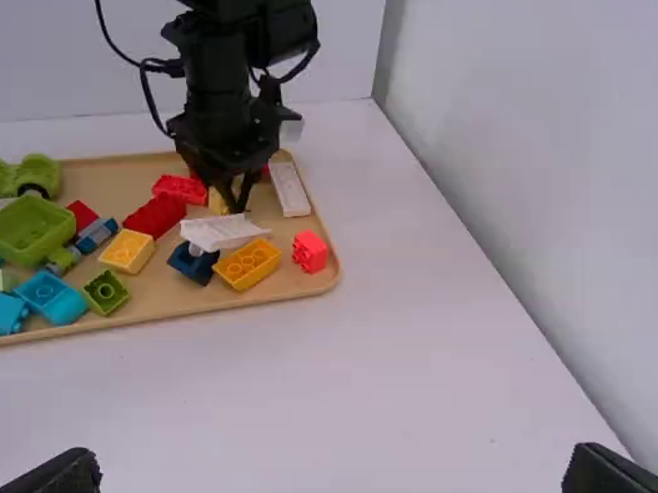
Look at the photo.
In gripper-forward terms, how far away is the tan tray @ x=150, y=290 from the tips (cm)? Roughly is fine. Roughly 36 cm
Is the tan tray @ x=150, y=290 left or right of the gripper, and by how much (cm)? Roughly is fine. Left by 18 cm
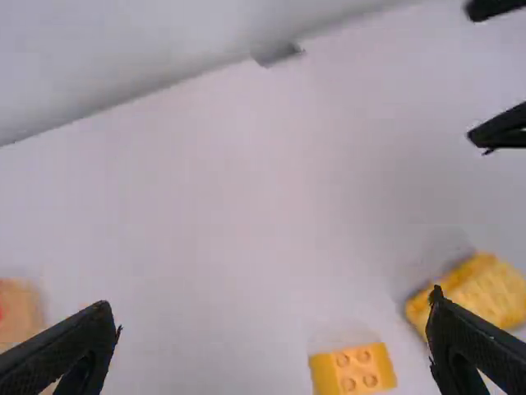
In gripper-forward terms, how far away is the small yellow brick @ x=352, y=370 from the tips (cm)? Roughly is fine. Roughly 9 cm
Is the small yellow brick @ x=352, y=370 left or right of the gripper, and by how much (cm)? Roughly is fine. Right by 6 cm
